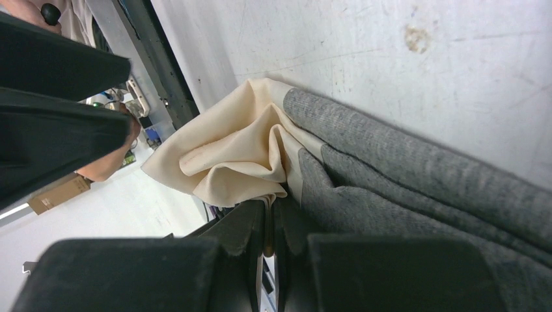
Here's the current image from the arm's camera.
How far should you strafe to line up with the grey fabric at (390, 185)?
3.1 centimetres to the right.
